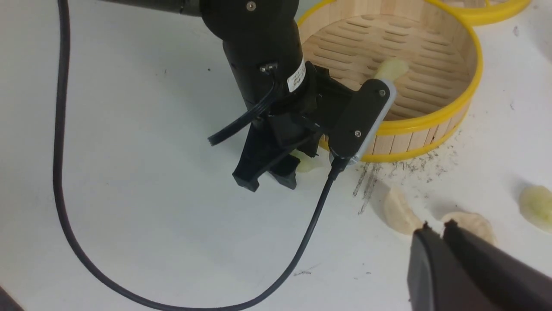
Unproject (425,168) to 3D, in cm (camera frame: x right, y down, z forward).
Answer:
(15.7, 0.6, 43.5)

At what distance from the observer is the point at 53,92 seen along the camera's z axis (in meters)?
0.56

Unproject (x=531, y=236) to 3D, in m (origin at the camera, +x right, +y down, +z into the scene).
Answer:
(0.241, 0.072, 0.384)

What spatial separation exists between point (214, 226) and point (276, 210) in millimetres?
69

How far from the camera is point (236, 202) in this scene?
0.43 metres

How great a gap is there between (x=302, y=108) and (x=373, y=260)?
0.18 meters

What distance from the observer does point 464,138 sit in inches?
17.71

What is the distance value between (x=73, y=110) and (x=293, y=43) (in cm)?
39.3

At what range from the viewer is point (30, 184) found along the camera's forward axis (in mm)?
475

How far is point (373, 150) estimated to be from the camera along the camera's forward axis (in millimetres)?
424

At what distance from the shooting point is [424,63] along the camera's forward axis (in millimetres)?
473

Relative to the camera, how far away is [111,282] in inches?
15.78

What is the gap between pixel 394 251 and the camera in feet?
1.28

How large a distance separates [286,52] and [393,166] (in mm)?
223

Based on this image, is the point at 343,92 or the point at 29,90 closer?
the point at 343,92

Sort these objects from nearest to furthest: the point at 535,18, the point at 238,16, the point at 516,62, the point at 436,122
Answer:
the point at 238,16, the point at 436,122, the point at 516,62, the point at 535,18

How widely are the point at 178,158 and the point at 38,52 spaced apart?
331 millimetres

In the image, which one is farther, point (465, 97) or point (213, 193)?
point (213, 193)

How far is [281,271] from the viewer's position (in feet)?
1.28

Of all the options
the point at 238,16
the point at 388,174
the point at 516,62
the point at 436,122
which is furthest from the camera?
the point at 516,62

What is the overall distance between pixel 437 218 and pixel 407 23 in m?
0.27

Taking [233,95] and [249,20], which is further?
[233,95]

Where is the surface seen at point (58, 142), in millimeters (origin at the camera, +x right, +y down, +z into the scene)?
(-289, -26, 504)
